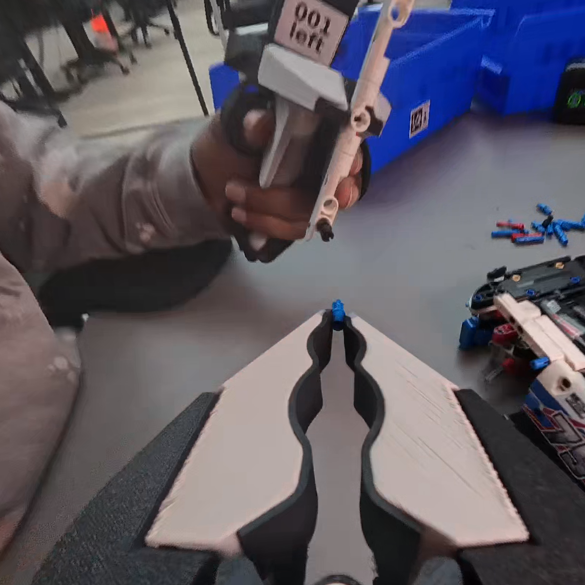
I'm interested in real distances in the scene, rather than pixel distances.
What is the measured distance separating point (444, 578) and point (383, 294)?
0.276 m

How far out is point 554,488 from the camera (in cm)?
6.1

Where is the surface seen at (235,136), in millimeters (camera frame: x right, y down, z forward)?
(-27, -81, 241)

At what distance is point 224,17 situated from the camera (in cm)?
294.8

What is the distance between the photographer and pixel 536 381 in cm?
18.6

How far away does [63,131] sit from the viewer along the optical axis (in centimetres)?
39.2

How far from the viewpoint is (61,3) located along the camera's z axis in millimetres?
4042

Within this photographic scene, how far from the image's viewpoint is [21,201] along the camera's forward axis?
0.359 metres

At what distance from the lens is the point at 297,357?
0.107m

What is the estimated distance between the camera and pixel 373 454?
7.3cm

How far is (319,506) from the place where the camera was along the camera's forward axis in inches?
7.75

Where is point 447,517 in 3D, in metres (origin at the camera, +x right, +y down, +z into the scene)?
(0.027, 0.039, 0.059)

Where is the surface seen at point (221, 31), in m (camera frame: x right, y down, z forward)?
(-0.316, -1.280, 2.317)
